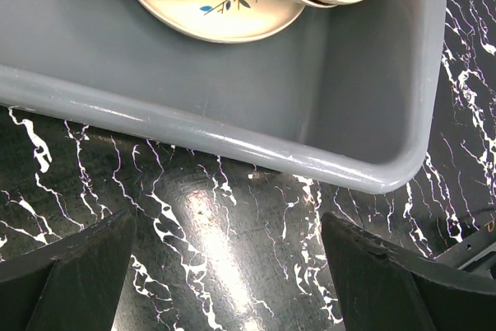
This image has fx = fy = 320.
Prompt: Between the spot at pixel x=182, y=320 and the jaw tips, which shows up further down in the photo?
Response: the spot at pixel x=182, y=320

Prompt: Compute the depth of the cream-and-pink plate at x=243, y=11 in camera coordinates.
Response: around 322 millimeters

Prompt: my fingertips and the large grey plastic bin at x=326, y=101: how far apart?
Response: around 255 millimeters

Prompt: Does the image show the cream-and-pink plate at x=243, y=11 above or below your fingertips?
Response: above

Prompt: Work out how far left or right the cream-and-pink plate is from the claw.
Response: 9 millimeters right

